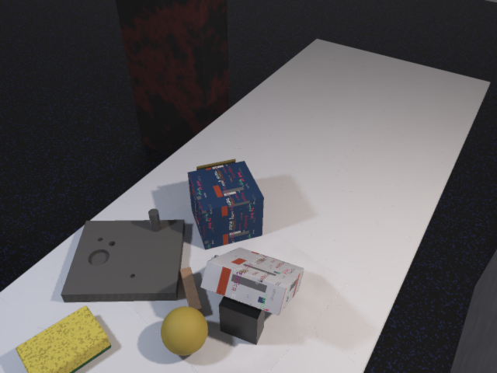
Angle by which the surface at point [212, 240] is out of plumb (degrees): 0°
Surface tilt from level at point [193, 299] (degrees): 0°
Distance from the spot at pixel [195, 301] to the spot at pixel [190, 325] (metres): 0.077 meters
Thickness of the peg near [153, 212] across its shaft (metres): 0.018 meters
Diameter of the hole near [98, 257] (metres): 0.035 meters
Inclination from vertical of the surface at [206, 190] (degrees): 90°
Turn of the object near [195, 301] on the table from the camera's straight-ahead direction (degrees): 18°
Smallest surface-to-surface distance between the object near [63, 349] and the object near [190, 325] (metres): 0.076 meters
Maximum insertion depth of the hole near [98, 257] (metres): 0.008 meters
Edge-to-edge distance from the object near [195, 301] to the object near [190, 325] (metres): 0.008 meters
